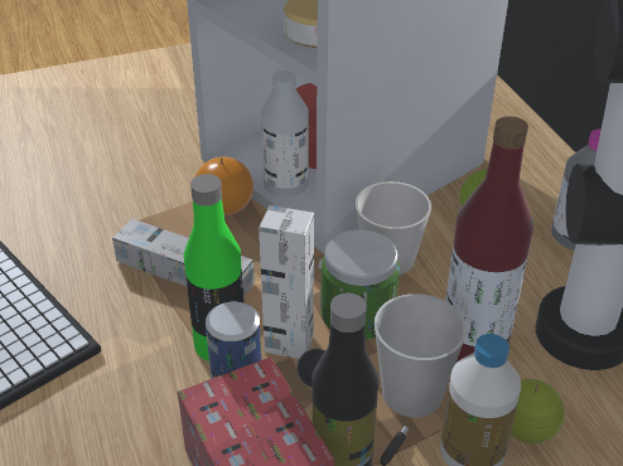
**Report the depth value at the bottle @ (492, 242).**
34.8 inches.

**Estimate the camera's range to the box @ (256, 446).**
32.0 inches.

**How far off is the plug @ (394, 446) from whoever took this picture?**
36.1 inches.

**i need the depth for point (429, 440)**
36.9 inches.

